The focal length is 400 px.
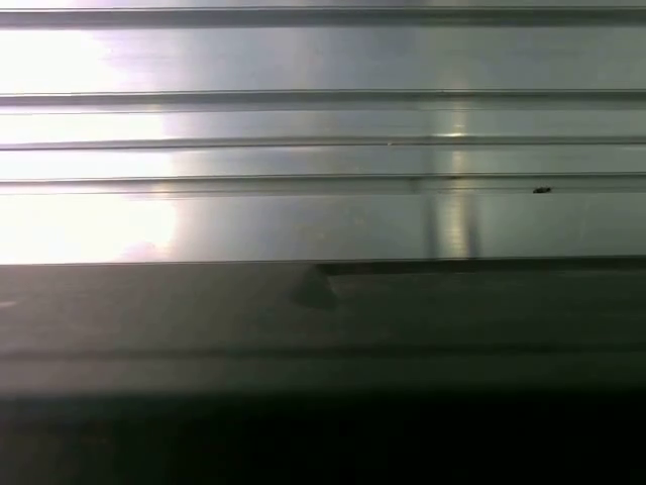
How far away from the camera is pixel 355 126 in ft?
0.65

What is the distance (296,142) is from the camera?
19.8 centimetres

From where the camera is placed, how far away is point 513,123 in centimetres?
19.7

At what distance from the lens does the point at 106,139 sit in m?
0.19

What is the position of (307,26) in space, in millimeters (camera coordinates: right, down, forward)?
(-6, -103, 186)

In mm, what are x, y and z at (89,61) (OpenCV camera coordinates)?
(-108, -86, 185)

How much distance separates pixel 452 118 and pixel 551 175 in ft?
0.20

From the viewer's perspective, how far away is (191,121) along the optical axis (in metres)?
0.19

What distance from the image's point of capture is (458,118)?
197 millimetres

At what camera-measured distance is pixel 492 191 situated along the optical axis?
0.21m

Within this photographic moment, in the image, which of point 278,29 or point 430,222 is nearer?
point 278,29

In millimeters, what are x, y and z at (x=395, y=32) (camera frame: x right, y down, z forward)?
(35, -101, 187)

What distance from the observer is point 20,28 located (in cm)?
18.2

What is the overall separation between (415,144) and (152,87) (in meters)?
0.13

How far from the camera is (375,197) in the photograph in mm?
213

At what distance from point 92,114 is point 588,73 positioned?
0.24 m

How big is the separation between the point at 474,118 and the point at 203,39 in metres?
0.14

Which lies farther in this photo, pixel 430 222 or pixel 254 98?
pixel 430 222

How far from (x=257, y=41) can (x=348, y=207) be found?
0.09m

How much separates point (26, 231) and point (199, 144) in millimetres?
97
